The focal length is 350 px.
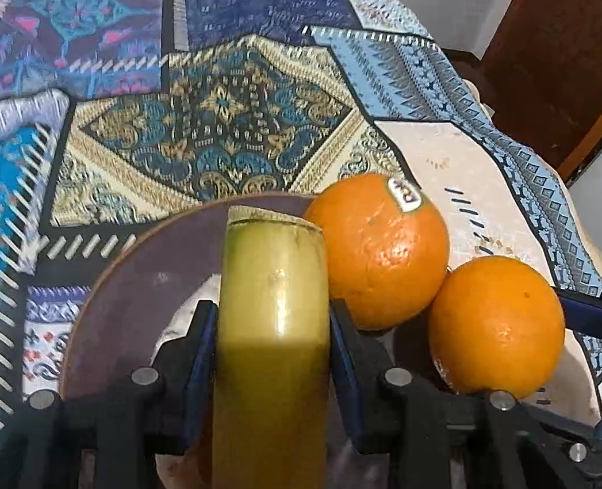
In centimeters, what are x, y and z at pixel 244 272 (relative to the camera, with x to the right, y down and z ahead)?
(-1.6, 0.8, 9.9)

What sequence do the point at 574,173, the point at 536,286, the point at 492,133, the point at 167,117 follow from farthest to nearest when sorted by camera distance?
the point at 574,173 → the point at 492,133 → the point at 167,117 → the point at 536,286

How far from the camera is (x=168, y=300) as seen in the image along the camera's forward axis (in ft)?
0.449

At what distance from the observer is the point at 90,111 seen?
0.686 ft

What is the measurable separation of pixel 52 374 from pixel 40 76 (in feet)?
0.737

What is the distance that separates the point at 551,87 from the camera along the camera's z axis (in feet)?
4.472

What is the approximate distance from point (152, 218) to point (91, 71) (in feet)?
0.533

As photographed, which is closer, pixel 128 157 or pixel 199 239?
pixel 199 239

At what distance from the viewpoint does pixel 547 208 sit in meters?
0.253

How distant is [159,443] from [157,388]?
0.51 inches

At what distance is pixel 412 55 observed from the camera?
33.6cm

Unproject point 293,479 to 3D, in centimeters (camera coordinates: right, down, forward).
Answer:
(-0.1, 6.9, 8.8)

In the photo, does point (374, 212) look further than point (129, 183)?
No

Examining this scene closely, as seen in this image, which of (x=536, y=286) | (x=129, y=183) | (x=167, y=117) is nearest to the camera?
(x=536, y=286)

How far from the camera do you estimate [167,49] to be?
0.852 ft

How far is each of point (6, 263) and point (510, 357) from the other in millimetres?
218

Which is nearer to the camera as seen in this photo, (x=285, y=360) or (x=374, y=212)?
(x=285, y=360)

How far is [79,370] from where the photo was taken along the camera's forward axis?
0.356 feet

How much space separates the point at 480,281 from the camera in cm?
12.3

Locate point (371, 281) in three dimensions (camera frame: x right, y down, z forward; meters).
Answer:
(0.025, 0.013, 0.125)

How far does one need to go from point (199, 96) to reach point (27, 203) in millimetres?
144

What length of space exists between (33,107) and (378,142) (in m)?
0.253

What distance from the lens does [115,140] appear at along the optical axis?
20.2 centimetres
